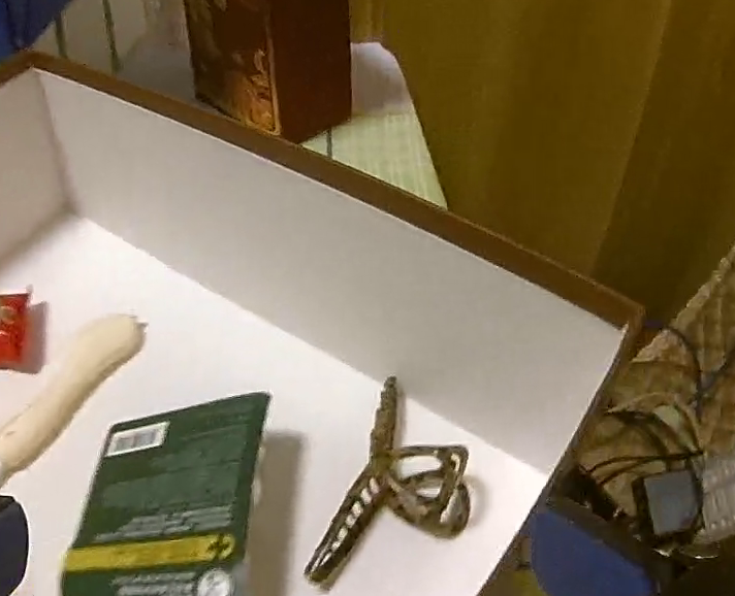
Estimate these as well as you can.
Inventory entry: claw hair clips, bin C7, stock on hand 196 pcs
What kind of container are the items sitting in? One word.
Box
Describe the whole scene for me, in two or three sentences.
An open box with a white interior and brown rim holds a dark claw hair clip, a green package with a barcode, a long cream-coloured object and a red item cut off at the left. Behind it are a reddish-brown box on a light surface and a yellow-brown curtain. Cables and some electronics are at the right, and dark blue gripper parts show at the bottom corners.
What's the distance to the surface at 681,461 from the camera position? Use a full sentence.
Measured from the camera, the surface at 681,461 is 69.1 cm away.
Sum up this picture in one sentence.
A white-lined box with brown edges holds a claw hair clip, a green package with a yellow stripe, a long pale object and part of a red item.
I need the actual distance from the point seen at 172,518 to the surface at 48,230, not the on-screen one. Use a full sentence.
The 3D distance between the point seen at 172,518 and the surface at 48,230 comes to 23.0 cm.
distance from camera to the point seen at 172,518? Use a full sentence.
The depth of the point seen at 172,518 is 29.2 cm.
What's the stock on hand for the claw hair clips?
The stock on hand is 196 pcs.
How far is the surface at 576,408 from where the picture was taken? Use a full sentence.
The image puts the surface at 576,408 at a depth of 30.7 cm.
